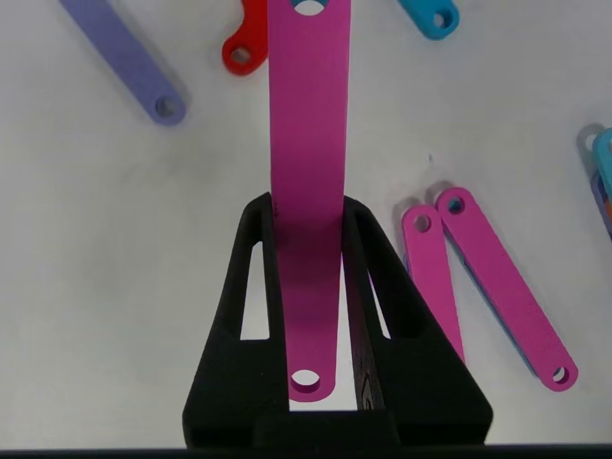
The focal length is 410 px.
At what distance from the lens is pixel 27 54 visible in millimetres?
187

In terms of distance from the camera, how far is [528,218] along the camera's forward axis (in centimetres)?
23.1

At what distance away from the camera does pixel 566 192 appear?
0.764 ft

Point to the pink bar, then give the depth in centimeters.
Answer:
(308, 127), 10.9 centimeters

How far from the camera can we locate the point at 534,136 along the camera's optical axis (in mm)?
227

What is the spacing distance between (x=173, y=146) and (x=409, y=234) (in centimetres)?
12.7

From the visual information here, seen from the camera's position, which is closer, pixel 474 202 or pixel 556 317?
pixel 474 202

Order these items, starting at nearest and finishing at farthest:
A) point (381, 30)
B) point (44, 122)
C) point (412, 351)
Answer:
1. point (412, 351)
2. point (44, 122)
3. point (381, 30)

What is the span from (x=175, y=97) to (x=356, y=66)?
0.302ft

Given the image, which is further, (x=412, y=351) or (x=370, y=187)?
(x=370, y=187)

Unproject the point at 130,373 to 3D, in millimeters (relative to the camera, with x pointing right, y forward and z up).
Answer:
(-91, 207, -75)

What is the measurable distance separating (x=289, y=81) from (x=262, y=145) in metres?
0.103

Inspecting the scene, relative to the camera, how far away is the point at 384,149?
216mm

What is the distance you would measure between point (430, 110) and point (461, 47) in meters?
0.036

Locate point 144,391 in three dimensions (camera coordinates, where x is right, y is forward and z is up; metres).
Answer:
(-0.084, 0.208, -0.084)

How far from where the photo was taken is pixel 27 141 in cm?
19.0

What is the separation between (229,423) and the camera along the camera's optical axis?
0.212 feet

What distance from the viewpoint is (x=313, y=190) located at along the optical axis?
0.115m

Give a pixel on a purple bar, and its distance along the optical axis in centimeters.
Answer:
(128,60), 18.7 centimeters
